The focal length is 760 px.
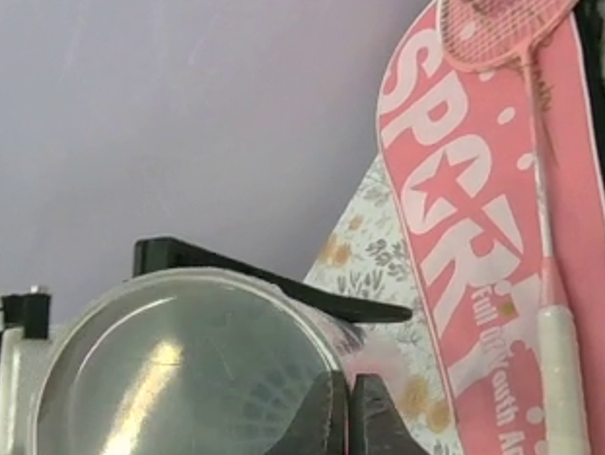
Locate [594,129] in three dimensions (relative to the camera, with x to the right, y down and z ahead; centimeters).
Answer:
(22.1, -7.4, 57.0)

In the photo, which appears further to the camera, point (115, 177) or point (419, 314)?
point (115, 177)

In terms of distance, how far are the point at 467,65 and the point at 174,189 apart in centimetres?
33.2

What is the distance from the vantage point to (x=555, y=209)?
57.0 centimetres

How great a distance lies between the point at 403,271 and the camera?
28.46 inches

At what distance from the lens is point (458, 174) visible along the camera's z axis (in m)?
0.674

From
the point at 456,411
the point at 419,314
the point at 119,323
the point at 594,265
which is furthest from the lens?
the point at 419,314

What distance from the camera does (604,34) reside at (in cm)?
63.0

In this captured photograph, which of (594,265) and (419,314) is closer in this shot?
(594,265)

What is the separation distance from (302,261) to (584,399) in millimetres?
481

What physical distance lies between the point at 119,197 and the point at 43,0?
0.200 meters

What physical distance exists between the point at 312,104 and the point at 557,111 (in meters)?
0.315

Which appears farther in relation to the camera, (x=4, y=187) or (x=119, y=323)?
(x=4, y=187)

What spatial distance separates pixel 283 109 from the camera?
33.32 inches

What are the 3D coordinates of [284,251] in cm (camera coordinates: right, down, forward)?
(-1.9, 3.0, 90.4)

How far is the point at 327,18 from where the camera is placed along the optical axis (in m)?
0.832

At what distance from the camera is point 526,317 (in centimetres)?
53.6

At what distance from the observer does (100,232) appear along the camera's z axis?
81.9cm

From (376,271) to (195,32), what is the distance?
0.300 m

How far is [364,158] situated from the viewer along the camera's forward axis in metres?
0.901

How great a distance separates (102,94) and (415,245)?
34.5 centimetres

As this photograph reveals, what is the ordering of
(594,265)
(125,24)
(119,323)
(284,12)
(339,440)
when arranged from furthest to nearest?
1. (284,12)
2. (125,24)
3. (594,265)
4. (119,323)
5. (339,440)

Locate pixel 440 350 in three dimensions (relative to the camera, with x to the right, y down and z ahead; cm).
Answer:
(11.0, 9.9, 59.6)
